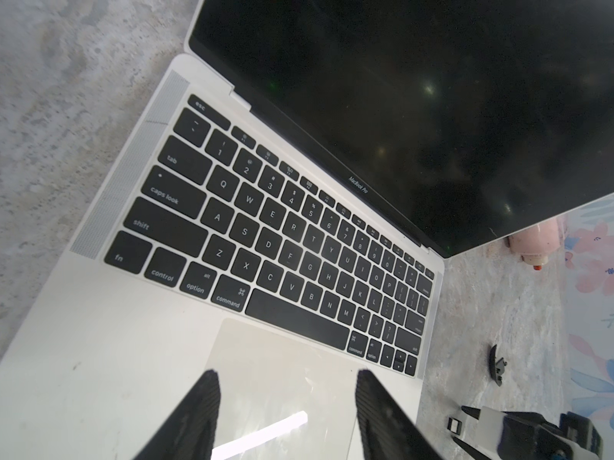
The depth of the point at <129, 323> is 12.5 cm.
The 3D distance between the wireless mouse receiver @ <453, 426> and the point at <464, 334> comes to 9.4 cm.
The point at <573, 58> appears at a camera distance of 14.6 cm.
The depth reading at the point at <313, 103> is 17.0 cm.
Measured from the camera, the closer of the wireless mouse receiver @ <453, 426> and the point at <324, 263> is the point at <324, 263>.
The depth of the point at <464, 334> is 32.4 cm.
